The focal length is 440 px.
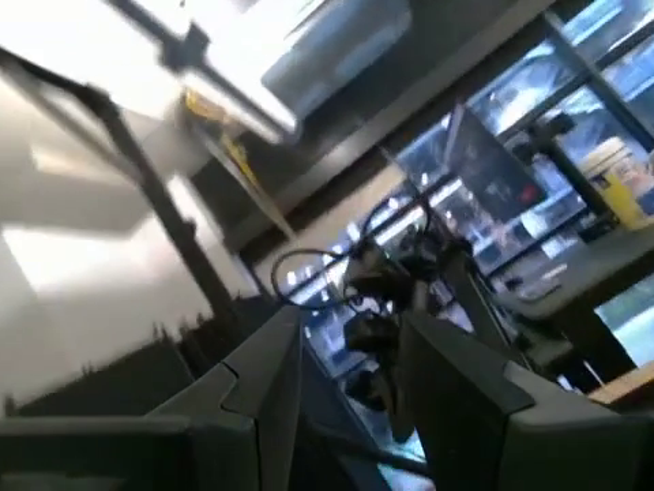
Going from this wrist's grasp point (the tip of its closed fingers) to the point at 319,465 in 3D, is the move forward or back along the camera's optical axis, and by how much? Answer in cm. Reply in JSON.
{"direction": "forward", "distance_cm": 65.6}

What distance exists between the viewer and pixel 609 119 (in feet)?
10.821

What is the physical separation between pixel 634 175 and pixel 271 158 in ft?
9.181

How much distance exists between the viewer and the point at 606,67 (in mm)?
3284

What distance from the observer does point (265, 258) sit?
367.8 centimetres

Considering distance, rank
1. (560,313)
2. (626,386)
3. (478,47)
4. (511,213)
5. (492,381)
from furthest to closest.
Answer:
1. (478,47)
2. (511,213)
3. (560,313)
4. (626,386)
5. (492,381)

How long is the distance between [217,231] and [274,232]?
1.530 ft

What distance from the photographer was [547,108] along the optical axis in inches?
133.58

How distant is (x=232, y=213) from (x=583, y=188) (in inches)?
113.64

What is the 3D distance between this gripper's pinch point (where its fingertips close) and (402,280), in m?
0.426

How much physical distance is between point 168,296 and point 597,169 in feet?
7.894

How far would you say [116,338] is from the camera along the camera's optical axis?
2221 millimetres

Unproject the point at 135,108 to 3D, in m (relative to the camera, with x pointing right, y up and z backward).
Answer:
(-1.177, 0.840, -2.665)

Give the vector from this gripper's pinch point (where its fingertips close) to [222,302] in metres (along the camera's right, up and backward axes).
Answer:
(-0.189, -0.080, -0.657)

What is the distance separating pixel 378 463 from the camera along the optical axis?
2.457ft

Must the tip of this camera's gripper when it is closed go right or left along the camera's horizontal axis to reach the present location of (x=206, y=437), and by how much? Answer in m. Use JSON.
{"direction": "left", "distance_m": 0.018}

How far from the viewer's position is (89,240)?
2.545 metres

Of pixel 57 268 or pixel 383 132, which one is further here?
pixel 383 132

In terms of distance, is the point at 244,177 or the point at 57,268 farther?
the point at 244,177

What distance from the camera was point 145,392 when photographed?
212.1 cm

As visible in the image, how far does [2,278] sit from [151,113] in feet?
4.405

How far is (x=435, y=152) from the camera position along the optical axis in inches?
134.33

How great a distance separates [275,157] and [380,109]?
0.885m

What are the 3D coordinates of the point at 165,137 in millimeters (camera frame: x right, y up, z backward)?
(-1145, 766, -3087)

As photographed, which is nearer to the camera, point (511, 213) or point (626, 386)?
point (626, 386)

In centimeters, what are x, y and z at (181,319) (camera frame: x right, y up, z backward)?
(-88.7, -45.3, -266.1)

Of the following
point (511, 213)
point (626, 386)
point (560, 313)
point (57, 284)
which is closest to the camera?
point (626, 386)
